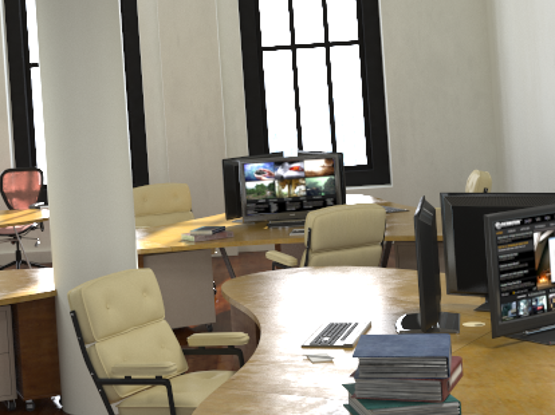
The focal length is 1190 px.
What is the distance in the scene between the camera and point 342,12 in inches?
841

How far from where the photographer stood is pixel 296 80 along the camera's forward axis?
13818 millimetres

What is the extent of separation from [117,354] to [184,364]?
0.48 meters

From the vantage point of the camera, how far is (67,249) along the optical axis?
7.01 m

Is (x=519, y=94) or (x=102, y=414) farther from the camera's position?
(x=519, y=94)

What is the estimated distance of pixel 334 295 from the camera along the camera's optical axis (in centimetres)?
649

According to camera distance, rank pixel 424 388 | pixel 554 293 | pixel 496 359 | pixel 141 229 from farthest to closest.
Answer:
pixel 141 229 → pixel 554 293 → pixel 496 359 → pixel 424 388

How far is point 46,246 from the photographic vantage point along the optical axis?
13.6m

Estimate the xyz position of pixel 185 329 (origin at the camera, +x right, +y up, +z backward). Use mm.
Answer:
(-734, -960, -9470)

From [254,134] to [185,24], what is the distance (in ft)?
5.01

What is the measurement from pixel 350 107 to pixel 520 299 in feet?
54.4

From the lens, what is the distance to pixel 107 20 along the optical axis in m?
6.94

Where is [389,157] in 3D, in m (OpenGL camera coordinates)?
(1.25, 0.58, -13.74)

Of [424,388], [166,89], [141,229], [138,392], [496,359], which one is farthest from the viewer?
[166,89]

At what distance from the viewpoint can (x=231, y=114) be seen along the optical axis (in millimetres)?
13534

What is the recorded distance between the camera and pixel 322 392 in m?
4.51

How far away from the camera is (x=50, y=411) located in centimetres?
723

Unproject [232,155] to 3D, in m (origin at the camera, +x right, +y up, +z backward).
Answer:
(-0.52, 0.59, -13.58)

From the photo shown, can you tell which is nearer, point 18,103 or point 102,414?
point 102,414

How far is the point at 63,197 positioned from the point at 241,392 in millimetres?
2787

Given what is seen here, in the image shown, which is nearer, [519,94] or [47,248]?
[519,94]

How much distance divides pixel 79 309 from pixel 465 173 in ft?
28.5

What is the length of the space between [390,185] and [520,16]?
276 cm
